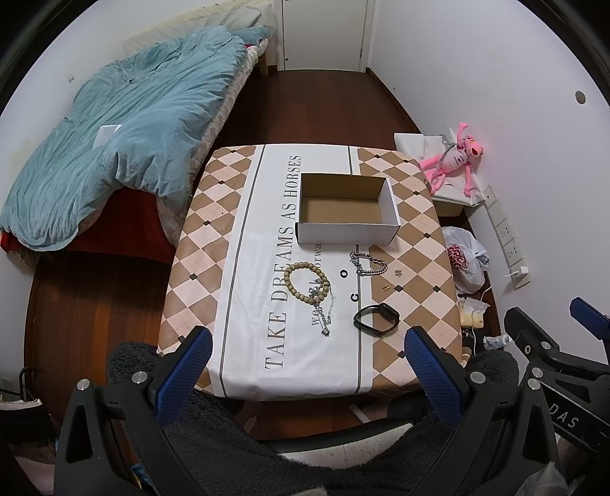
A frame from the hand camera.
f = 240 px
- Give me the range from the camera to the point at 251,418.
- Approximately 639 millimetres.
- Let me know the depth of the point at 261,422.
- Approximately 644 millimetres.
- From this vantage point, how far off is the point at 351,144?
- Approximately 1256 millimetres.
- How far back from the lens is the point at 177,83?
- Approximately 611 millimetres.
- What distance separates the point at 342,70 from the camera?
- Approximately 1896 millimetres.
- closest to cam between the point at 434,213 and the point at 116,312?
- The point at 434,213.
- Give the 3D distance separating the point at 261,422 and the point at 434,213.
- Approximately 819 millimetres.
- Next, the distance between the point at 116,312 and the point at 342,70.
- Approximately 2825 millimetres.
